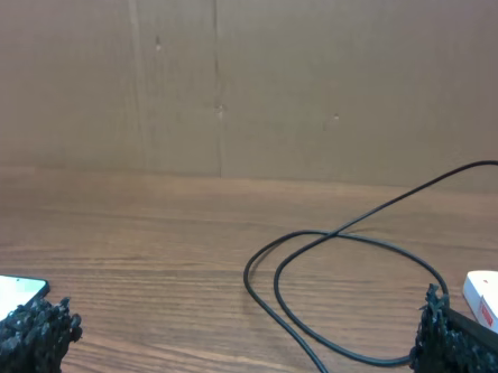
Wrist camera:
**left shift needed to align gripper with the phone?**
Yes

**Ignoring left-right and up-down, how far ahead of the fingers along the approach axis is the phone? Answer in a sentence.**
Looking down the gripper's axis, the fingertips are behind the phone by 8.7 inches.

